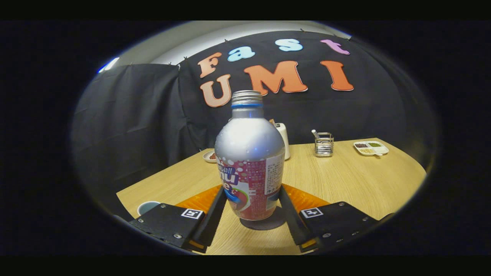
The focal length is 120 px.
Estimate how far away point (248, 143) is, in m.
0.097
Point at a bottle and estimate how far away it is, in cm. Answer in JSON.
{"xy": [249, 161], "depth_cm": 9.7}
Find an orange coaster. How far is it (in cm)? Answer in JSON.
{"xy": [265, 224], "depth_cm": 19.0}
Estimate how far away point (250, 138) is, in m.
0.098
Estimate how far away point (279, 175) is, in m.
0.115
